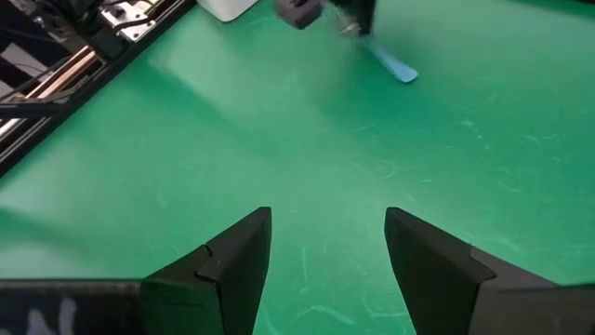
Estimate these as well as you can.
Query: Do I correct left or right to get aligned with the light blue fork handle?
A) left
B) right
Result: B) right
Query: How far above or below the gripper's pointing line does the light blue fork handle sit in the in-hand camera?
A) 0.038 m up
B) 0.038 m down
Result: A) 0.038 m up
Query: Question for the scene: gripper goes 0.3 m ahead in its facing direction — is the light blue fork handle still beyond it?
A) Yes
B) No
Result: B) No
